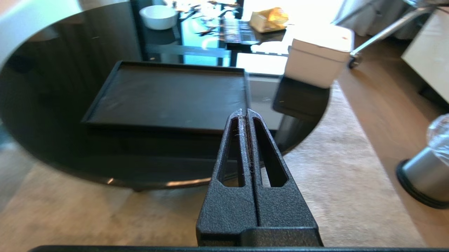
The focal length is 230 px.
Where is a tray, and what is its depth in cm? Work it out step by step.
Position in the image: (170, 96)
Endpoints: (97, 93), (250, 102)
Size in pixels = √((250 − 97)² + (102 − 93)²) = 153 px
True size ≈ 35.8 cm
Distance from the camera = focal length × true size / size in pixels = 230 × 35.8 / 153 = 53.8 cm
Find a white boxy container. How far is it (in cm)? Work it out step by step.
Position in the image: (323, 41)
Endpoints: (311, 84), (327, 24)
Size in pixels = √((327 − 311)² + (84 − 24)²) = 62 px
True size ≈ 16.3 cm
Distance from the camera = focal length × true size / size in pixels = 230 × 16.3 / 62 = 60.5 cm
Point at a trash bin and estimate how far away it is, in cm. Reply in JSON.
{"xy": [421, 172], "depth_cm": 90.8}
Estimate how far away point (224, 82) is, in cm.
59.8
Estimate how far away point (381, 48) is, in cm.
179.9
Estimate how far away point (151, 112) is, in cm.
51.0
